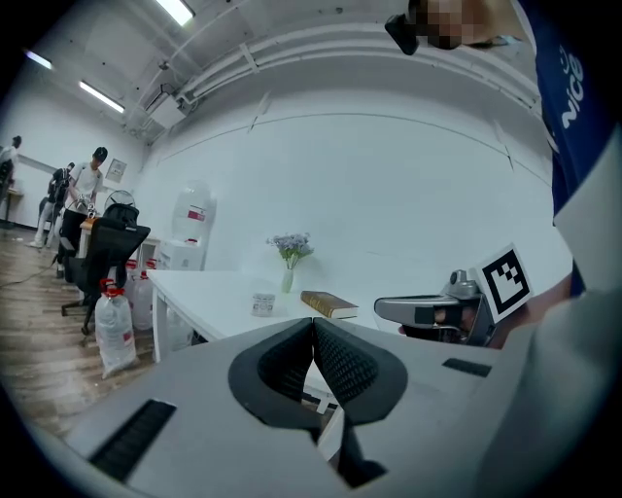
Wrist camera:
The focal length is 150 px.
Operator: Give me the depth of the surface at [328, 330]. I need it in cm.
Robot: About 8.6 centimeters.
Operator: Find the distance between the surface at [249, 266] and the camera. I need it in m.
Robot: About 1.020 meters.
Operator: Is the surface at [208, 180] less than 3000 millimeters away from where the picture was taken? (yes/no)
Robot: Yes.
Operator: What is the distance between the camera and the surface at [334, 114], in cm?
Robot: About 100.6 centimeters.
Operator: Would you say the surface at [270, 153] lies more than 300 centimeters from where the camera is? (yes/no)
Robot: No.
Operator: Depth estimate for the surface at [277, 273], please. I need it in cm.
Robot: About 95.2 centimeters.
